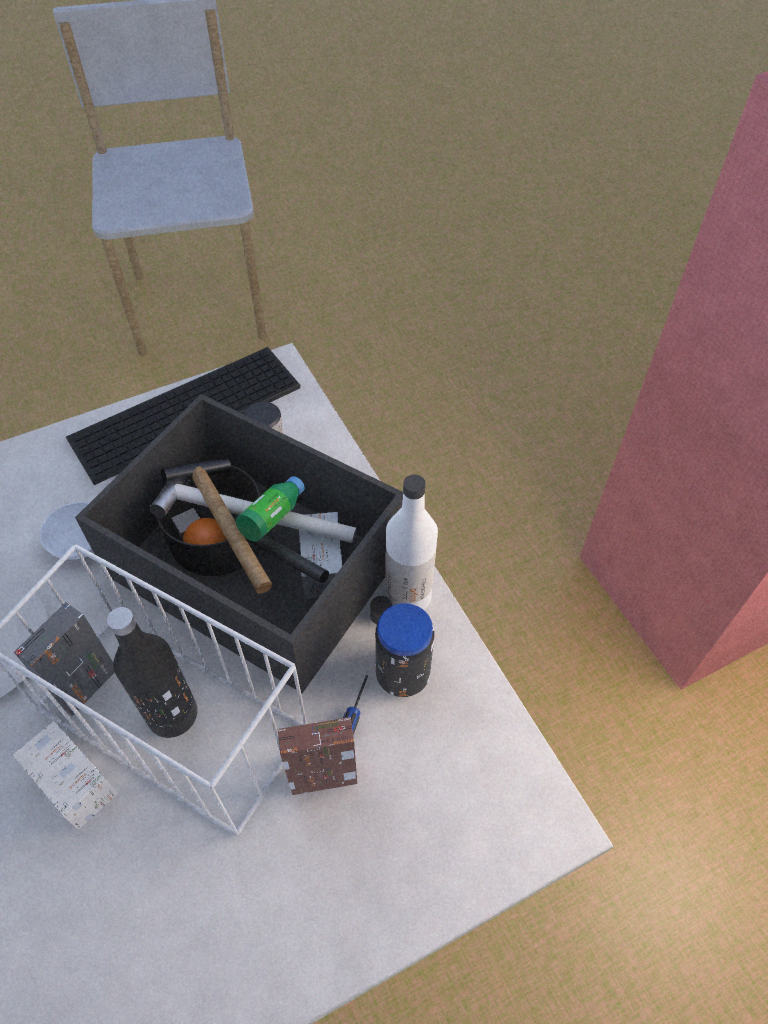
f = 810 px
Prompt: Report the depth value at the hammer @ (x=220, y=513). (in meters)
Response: 1.27

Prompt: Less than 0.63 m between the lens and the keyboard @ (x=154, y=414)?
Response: No.

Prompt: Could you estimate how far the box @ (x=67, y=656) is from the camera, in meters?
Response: 1.14

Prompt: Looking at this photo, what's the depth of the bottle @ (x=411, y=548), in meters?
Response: 1.17

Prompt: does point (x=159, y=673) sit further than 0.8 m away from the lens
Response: Yes.

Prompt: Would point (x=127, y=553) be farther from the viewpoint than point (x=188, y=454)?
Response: No.

